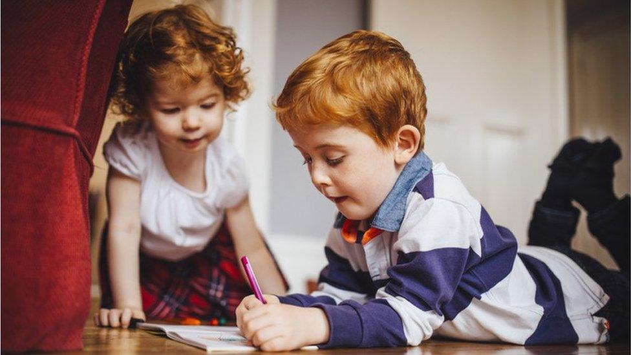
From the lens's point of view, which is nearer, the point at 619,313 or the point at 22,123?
the point at 22,123

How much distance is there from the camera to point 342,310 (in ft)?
2.37

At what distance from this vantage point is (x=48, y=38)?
24.6 inches

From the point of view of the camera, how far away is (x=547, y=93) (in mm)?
2398

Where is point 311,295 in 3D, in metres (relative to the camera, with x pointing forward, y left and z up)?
(0.95, 0.01, -0.19)

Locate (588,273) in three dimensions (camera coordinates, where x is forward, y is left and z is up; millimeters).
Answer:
(1037, -470, -165)

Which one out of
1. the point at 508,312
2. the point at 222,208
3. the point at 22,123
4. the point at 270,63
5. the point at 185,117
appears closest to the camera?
the point at 22,123

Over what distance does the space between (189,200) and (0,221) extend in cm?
70

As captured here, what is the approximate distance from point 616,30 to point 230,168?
2119 mm

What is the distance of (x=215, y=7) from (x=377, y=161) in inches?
55.1

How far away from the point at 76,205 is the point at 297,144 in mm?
318

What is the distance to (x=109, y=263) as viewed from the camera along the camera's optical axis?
117 cm

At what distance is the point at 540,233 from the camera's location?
1333mm

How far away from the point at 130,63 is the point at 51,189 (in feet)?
1.78

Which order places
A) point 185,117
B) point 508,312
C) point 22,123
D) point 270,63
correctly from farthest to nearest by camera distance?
point 270,63 → point 185,117 → point 508,312 → point 22,123

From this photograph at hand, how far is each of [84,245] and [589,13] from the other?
267cm

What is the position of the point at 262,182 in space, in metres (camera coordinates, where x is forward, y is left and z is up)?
(2.02, 0.18, -0.02)

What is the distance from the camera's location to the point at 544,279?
37.3 inches

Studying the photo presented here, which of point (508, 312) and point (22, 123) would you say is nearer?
point (22, 123)

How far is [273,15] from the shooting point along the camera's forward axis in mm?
2092

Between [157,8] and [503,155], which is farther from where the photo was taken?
[503,155]

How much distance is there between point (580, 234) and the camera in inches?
94.8

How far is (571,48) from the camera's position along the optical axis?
9.09ft
